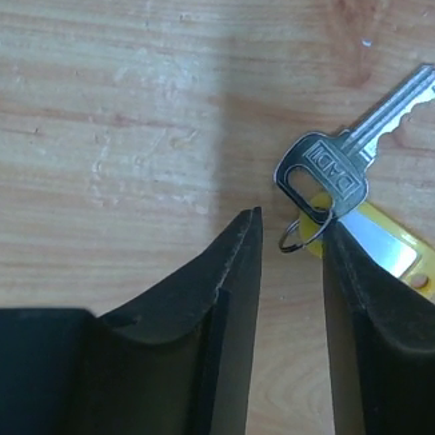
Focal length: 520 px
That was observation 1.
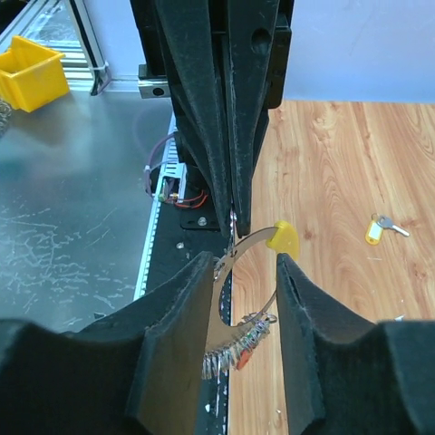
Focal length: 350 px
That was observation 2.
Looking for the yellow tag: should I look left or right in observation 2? Right
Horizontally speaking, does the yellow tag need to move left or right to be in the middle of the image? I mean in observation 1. Left
